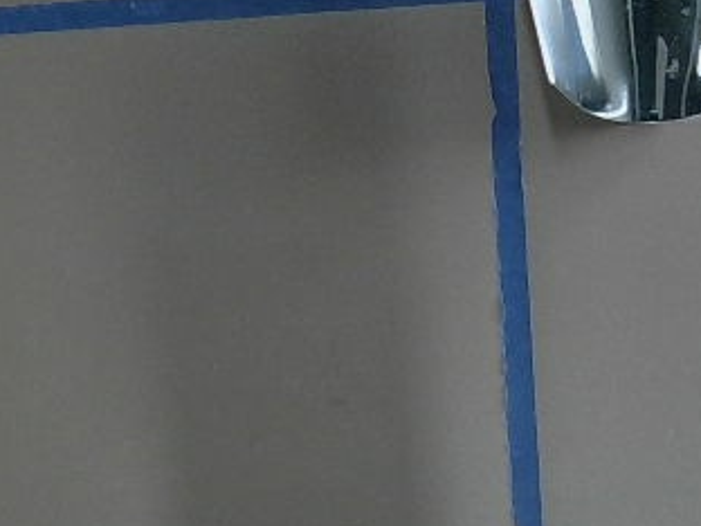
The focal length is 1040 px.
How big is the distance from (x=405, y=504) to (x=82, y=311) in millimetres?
131

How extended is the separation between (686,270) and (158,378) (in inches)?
7.31

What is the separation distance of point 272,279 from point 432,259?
0.06m

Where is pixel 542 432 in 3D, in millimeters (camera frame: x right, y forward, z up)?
(65, 354, -58)

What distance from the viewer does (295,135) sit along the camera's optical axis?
36.1 centimetres

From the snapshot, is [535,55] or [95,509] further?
[95,509]

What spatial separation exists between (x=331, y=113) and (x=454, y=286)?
0.07 m

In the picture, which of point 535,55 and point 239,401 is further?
point 239,401

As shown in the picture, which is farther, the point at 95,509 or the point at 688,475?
the point at 95,509

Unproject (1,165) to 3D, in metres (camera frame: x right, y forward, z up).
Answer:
(-0.121, 0.382, 0.035)

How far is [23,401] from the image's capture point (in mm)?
387

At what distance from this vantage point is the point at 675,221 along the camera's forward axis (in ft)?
1.11

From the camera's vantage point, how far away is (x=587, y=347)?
1.142 feet

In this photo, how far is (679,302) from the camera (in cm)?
34.1

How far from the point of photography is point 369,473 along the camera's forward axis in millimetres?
366

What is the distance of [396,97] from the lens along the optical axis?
35.4 centimetres

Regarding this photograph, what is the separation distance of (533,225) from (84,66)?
16.6 cm

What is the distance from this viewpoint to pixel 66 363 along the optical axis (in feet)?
1.26

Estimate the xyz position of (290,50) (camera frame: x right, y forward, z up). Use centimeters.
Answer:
(-2.1, 35.9, 7.3)

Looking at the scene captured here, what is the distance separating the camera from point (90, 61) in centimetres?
37.3

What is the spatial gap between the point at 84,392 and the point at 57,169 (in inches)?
3.08
